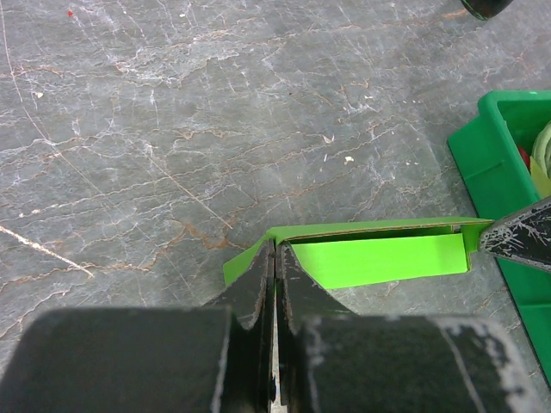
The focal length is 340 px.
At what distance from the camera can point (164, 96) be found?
247 millimetres

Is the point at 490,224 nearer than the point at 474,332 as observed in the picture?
No

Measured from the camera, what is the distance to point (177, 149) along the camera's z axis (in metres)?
0.239

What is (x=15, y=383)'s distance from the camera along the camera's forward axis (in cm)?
3.0

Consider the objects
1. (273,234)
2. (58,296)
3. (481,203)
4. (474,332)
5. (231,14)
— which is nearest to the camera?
(474,332)

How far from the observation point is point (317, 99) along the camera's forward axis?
30.0 centimetres

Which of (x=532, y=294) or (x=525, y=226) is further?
(x=532, y=294)

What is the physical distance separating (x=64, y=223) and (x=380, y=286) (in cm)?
22.3

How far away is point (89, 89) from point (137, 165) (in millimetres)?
64

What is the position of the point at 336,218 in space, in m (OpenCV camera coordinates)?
(0.044, 0.009, 0.268)

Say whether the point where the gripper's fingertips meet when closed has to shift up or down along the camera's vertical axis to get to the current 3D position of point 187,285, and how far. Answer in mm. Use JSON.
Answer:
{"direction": "down", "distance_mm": 30}

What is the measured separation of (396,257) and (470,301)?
16.7cm

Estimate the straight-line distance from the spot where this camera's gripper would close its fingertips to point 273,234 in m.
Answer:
0.011

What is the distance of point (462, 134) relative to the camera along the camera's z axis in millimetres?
323

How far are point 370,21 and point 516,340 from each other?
34.4 centimetres

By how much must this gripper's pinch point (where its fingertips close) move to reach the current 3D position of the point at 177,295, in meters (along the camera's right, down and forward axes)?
(-0.062, 0.035, 0.060)

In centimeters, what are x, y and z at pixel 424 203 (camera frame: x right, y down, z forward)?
(13.2, -0.3, 30.8)

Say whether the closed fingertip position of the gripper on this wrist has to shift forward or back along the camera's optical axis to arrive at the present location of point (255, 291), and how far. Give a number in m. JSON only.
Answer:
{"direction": "back", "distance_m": 0.057}

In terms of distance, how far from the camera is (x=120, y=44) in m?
0.248

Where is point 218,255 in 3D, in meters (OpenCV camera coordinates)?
(-0.042, 0.033, 0.226)

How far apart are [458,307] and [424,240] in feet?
0.470

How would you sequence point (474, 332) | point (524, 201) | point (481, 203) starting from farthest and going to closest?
1. point (481, 203)
2. point (524, 201)
3. point (474, 332)

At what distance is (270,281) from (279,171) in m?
0.167

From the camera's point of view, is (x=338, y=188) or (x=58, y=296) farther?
(x=338, y=188)

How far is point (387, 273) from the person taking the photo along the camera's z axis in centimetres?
17.2

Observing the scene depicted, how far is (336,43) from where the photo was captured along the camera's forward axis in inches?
13.05

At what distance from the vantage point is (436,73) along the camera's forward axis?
0.377m
